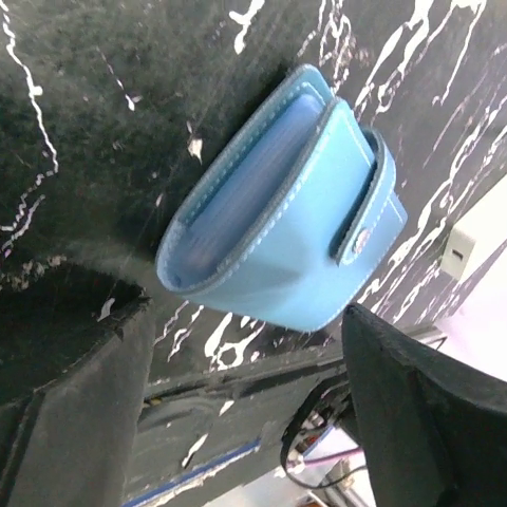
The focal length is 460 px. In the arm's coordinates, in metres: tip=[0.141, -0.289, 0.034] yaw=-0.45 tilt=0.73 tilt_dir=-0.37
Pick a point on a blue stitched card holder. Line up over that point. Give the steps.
Blue stitched card holder: at (289, 219)
Spot straight below the gripper: (245, 312)
Gap right in the picture ≈ 0.014 m
Gap up in the picture ≈ 0.035 m
Picture right, in the arm's axes = (cos(yaw), sin(yaw)) = (cos(-0.45), sin(-0.45)) = (0.900, -0.435)
Picture up, in the arm's axes = (-sin(yaw), cos(yaw)) = (0.435, 0.900)
Move = gap right × picture right + gap up × picture up = 0.014 × (0.900, -0.435) + 0.035 × (0.435, 0.900) = (0.028, 0.025) m
Target = tip + move = (0.141, -0.289) + (0.028, 0.025) = (0.169, -0.264) m
Length of the move = √(0.028² + 0.025²) = 0.038 m
Lined up to begin with (within 0.02 m)? 0.038 ≥ 0.02, so no
